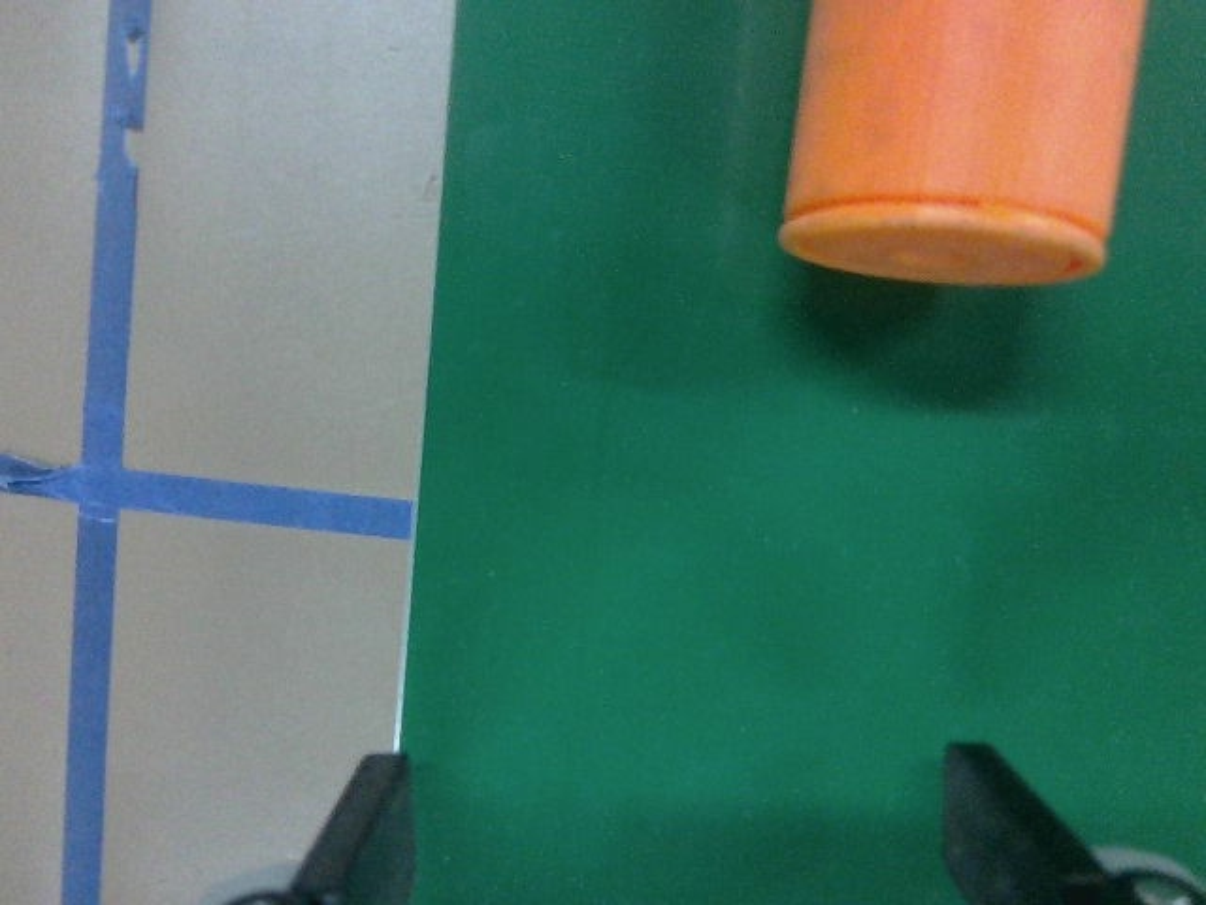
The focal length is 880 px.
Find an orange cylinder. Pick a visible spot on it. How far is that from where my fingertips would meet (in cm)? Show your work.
Where the fingertips would meet: at (671, 768), depth ≈ 16.0 cm
Orange cylinder: at (961, 123), depth ≈ 11.4 cm
Forward = object depth − fingertip depth = 11.4 − 16.0 = -4.6 cm
Right of the fingertips ≈ 3.5 cm
Down from the fingertips ≈ -10.1 cm
Straight-line distance = √(forward² + right² + down²) = √((-4.6)² + 3.5² + (-10.1)²) = 11.6 cm
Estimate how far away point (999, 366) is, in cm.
15.0
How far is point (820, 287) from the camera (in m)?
0.149
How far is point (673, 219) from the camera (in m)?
0.147
